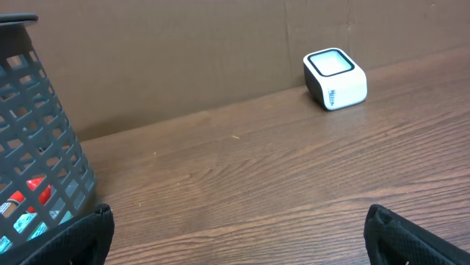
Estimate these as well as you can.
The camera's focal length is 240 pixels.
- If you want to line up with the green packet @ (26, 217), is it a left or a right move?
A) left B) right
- A
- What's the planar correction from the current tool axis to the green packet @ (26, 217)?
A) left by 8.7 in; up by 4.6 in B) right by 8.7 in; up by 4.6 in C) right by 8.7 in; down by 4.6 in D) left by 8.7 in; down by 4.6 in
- D
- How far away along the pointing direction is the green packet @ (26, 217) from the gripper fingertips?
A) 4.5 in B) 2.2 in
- A
